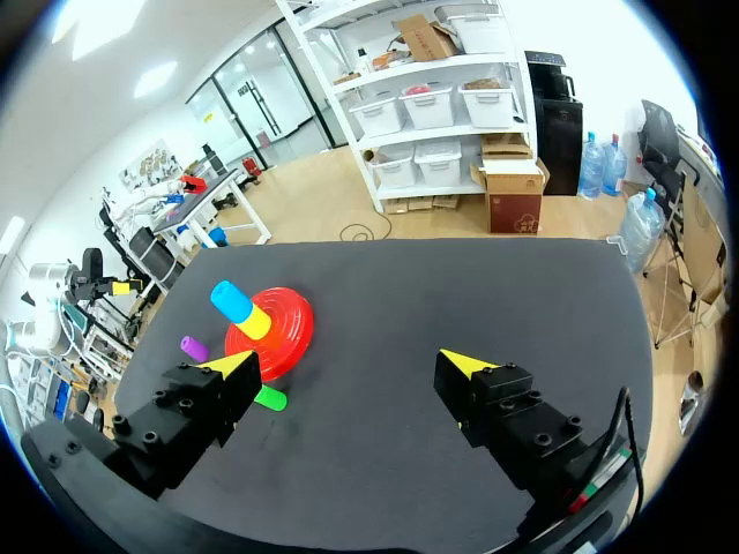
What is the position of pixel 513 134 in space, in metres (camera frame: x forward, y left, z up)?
(1.116, -0.982, 0.843)

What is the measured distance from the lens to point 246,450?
0.823 ft

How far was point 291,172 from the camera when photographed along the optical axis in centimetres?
329.6

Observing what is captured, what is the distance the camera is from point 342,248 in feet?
1.519

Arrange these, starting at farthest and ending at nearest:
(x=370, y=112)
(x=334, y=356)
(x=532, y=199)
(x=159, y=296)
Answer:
1. (x=159, y=296)
2. (x=370, y=112)
3. (x=532, y=199)
4. (x=334, y=356)

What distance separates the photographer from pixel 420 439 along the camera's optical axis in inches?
8.17

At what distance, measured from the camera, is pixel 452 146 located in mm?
1343

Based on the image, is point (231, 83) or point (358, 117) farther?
point (231, 83)

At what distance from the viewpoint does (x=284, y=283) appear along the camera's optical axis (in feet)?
1.514

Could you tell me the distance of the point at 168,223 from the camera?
154.3 cm

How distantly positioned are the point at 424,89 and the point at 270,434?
5.120 ft

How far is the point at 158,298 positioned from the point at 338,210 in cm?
256.6

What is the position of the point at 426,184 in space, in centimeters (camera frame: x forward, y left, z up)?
(150.0, -46.8, 56.4)

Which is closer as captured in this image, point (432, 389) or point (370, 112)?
point (432, 389)

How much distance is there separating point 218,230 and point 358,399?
2.535 meters

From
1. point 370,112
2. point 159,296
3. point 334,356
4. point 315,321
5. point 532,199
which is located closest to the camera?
point 334,356

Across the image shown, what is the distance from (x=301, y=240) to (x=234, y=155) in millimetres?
3359

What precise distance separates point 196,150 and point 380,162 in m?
3.785

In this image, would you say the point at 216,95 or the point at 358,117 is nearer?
the point at 358,117

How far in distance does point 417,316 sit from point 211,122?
16.146ft

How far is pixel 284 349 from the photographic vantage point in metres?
0.325

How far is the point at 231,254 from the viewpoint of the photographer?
636 mm

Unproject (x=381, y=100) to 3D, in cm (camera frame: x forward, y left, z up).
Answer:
(115.9, -14.9, 97.0)
